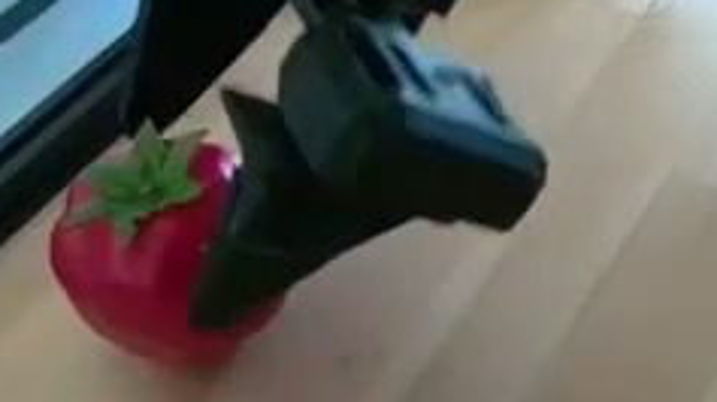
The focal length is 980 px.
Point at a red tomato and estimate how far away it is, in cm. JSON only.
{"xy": [131, 234], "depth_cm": 26.6}
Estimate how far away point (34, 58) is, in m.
1.720
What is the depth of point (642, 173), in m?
0.356
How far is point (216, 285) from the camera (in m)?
0.253
